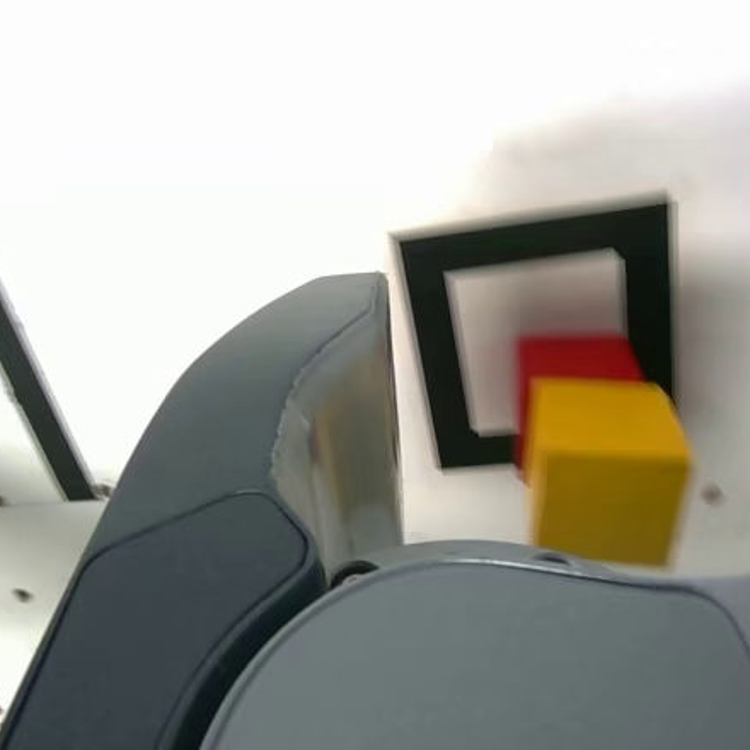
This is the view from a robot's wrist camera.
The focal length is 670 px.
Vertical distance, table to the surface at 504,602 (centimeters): 19.4
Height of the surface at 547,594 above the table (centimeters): 19.3
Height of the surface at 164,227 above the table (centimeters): 0.0
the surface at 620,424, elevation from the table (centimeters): 6.0
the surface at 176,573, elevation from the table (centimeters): 19.0
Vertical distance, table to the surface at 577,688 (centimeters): 20.1
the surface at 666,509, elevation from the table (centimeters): 7.6
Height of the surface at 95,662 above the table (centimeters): 19.9
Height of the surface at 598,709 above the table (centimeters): 20.2
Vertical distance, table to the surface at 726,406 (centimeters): 0.0
